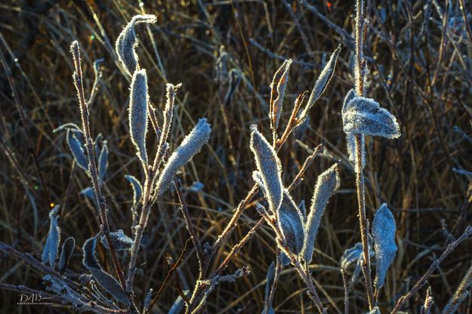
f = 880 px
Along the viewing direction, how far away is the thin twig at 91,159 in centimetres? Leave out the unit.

39.0

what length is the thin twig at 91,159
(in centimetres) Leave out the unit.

11.0

